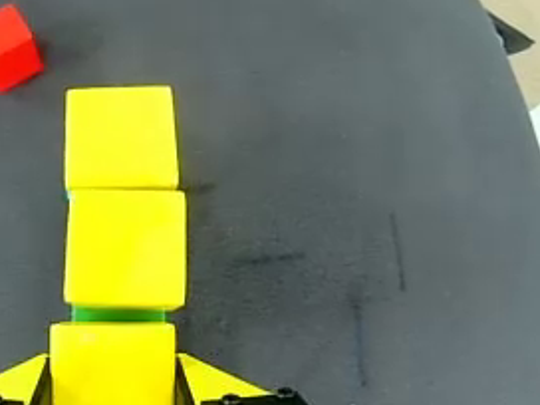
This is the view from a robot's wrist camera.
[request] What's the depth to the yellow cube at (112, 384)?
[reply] I'd say 8.8 cm.
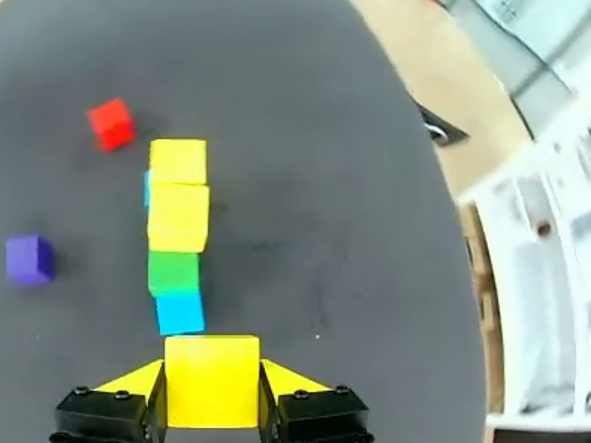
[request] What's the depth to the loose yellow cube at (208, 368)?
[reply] I'd say 10.0 cm.
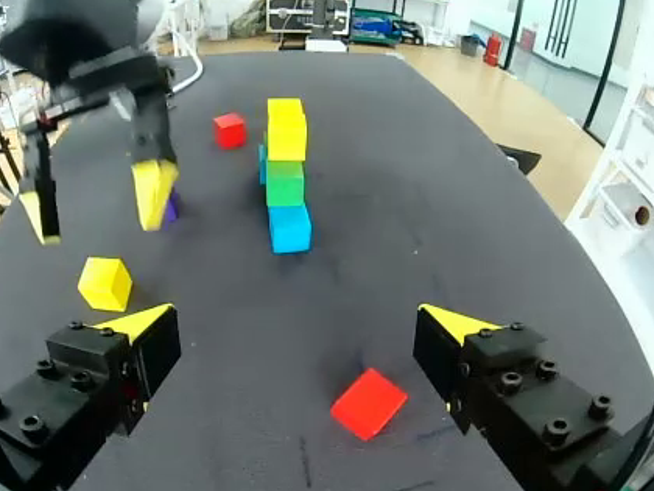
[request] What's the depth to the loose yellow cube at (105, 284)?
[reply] I'd say 19.6 cm.
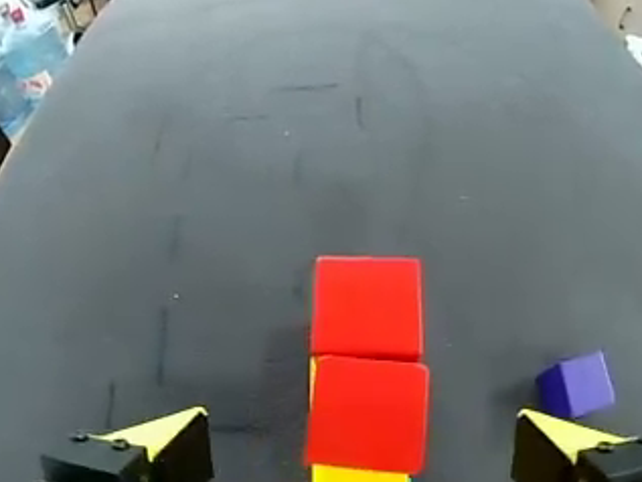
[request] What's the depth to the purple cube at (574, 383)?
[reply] I'd say 18.1 cm.
